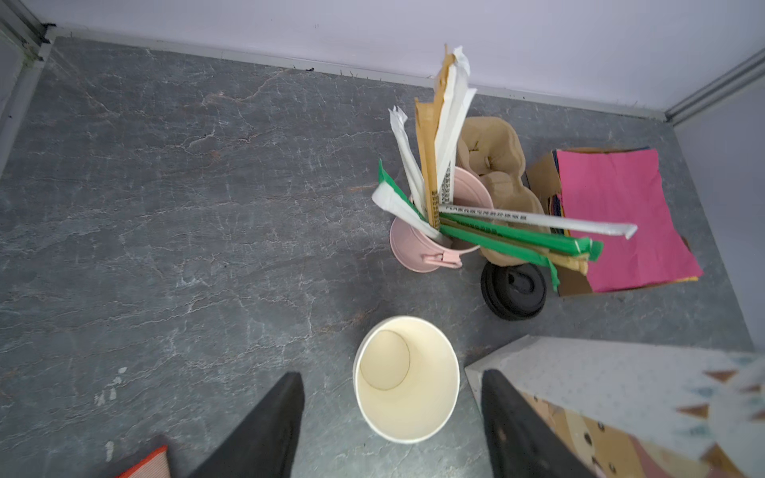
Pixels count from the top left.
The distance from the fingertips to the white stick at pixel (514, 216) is 23 centimeters.
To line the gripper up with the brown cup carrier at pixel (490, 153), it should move 17 centimeters to the right and 0 centimeters up.
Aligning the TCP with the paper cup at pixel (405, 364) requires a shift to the right.
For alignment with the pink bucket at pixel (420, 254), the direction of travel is right.
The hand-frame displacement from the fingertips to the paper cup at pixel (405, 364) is 2 centimeters to the right, 18 centimeters down and 16 centimeters forward.
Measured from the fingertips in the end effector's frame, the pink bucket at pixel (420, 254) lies 4 centimeters to the right, 7 centimeters down and 21 centimeters forward.
